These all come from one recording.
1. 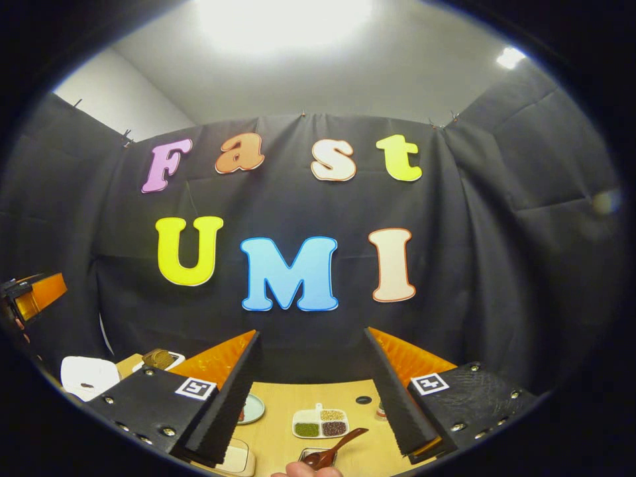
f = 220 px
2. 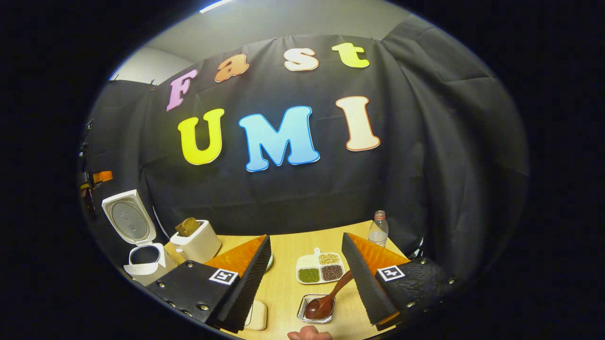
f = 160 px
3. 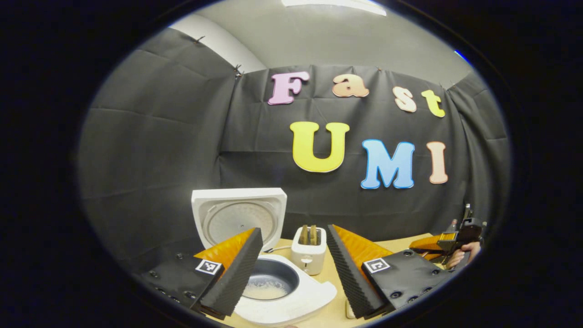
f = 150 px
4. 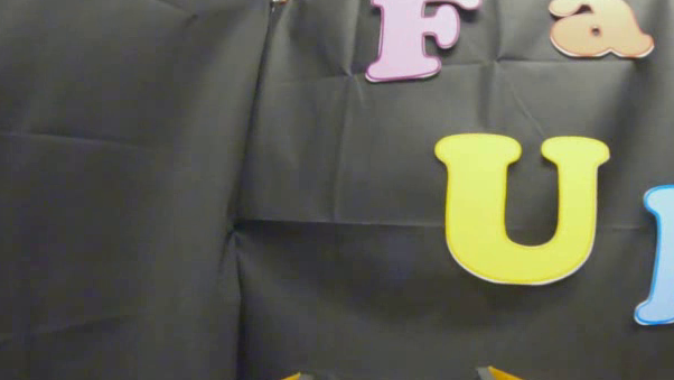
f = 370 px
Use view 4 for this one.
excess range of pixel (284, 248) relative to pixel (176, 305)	120 mm
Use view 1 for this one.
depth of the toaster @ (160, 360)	406 mm
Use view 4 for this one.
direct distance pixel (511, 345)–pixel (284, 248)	567 mm
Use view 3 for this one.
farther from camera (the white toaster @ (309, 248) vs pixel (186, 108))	Pixel (186, 108)
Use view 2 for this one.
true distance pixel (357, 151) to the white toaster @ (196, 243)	816 mm
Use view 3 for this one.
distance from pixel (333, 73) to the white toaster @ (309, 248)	1225 mm
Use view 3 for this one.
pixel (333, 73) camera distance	846 mm
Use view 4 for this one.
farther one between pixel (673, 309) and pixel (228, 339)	Pixel (228, 339)
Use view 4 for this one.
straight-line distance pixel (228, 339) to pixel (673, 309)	1044 mm
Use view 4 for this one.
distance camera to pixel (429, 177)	726 mm
